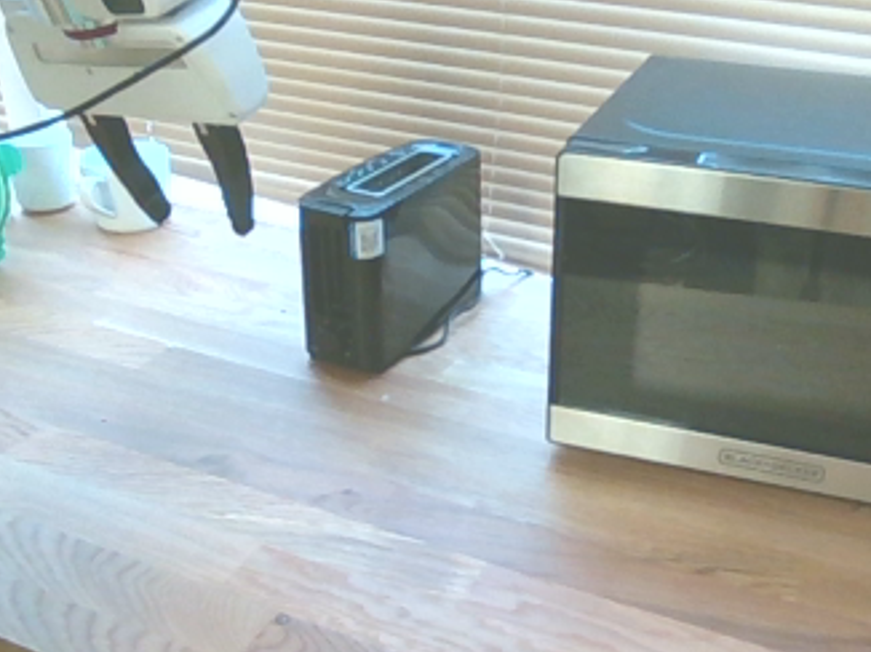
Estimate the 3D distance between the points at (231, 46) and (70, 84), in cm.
15.0
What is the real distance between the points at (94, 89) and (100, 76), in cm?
1.6
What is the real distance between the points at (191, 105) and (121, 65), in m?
0.056
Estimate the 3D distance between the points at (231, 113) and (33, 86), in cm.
18.5
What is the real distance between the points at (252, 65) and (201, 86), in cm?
3.4
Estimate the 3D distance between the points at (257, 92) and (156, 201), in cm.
16.9
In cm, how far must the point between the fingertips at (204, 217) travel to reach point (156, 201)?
4.2
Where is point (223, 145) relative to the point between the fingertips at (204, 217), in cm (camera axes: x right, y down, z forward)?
3.4, -3.7, -7.7
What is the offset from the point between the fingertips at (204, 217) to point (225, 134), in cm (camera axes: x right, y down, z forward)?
3.6, -4.3, -7.8
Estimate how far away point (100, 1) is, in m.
0.630
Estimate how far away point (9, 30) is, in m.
0.720
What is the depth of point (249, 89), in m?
0.666
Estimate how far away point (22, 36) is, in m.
0.716
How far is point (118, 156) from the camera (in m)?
0.767
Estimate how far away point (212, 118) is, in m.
0.681
